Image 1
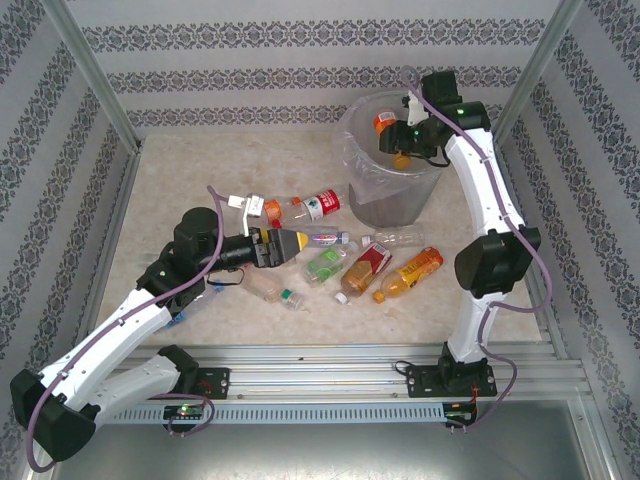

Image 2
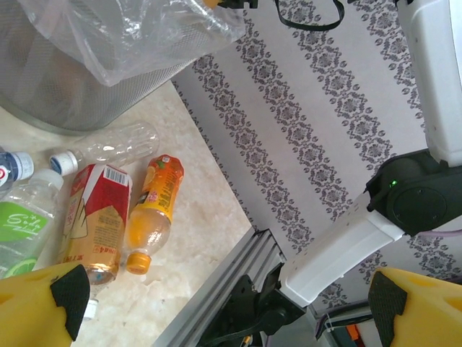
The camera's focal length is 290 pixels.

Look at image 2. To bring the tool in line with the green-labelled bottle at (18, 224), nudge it left.
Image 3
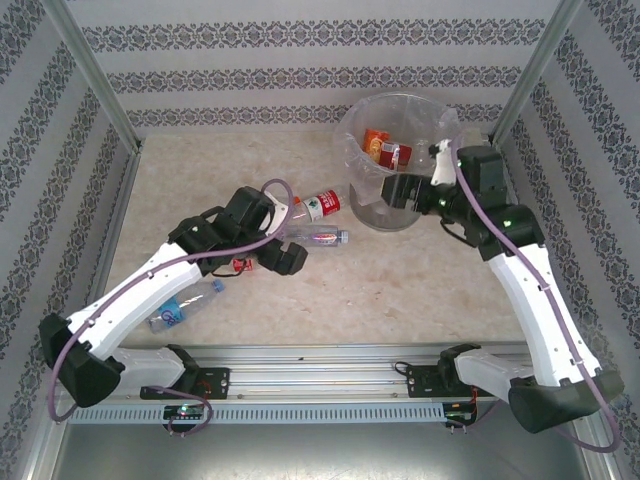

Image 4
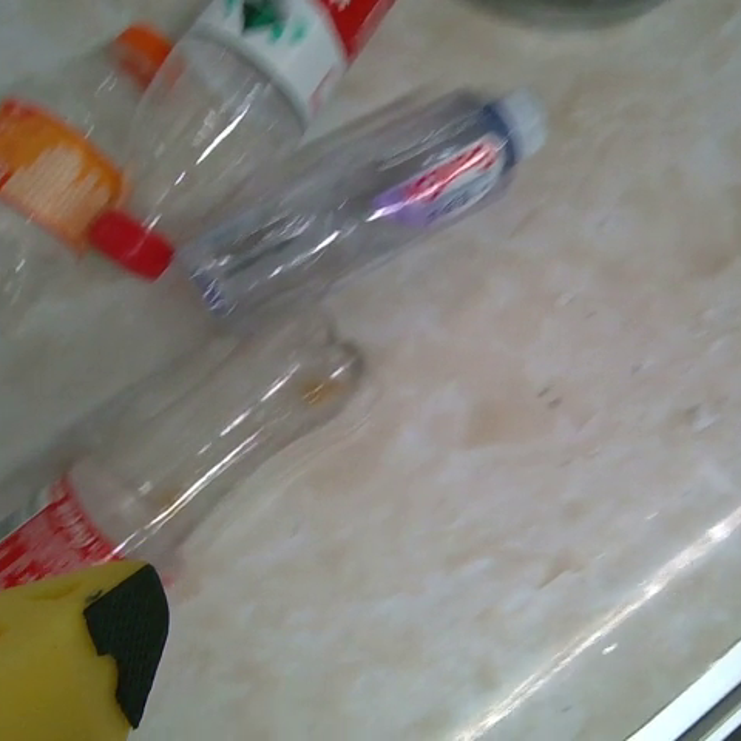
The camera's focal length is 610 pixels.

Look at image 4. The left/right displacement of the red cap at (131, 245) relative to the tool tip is 14 cm to the left.
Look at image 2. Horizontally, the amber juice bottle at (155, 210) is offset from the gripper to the left.
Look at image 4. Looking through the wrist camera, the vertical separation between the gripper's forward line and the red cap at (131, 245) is 1 cm up.
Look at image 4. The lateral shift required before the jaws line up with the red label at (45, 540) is 15 cm to the left.
